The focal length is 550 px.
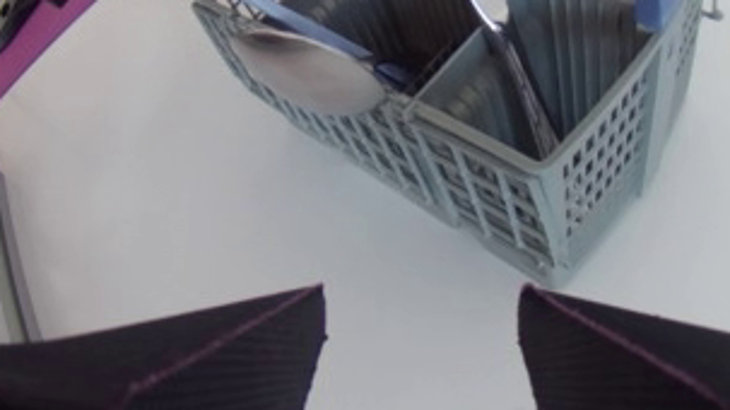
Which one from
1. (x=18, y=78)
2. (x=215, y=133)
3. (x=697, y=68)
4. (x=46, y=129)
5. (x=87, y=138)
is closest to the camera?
(x=697, y=68)

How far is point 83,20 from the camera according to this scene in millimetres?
584

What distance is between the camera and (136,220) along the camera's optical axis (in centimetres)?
37.0

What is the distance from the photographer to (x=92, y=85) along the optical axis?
491 millimetres

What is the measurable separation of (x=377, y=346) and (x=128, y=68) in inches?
14.53

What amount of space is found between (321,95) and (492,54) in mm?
66

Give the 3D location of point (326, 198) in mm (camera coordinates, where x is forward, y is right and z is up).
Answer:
(319, -22, 3)

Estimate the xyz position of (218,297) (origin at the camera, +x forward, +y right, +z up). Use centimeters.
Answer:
(31.2, -8.7, -5.5)

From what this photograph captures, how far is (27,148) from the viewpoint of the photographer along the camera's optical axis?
486 millimetres

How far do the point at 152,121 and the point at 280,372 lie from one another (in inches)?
14.88

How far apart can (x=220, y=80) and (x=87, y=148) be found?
0.14 meters

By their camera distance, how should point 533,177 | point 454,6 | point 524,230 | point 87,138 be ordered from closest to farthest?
point 533,177 → point 524,230 → point 454,6 → point 87,138

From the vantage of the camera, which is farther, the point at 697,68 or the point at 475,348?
the point at 697,68

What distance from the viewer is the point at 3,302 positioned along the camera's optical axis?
336mm

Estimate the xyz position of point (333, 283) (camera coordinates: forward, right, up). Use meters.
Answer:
(0.290, -0.017, -0.042)

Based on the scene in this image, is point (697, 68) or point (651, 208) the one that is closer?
point (651, 208)

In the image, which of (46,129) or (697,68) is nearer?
(697,68)

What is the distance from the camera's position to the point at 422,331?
0.852 ft

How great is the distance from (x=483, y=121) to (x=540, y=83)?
38 mm

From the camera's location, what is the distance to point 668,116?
0.23 meters

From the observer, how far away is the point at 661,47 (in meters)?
0.15

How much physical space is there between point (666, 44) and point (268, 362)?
15.8 cm

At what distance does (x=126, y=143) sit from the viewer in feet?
1.37
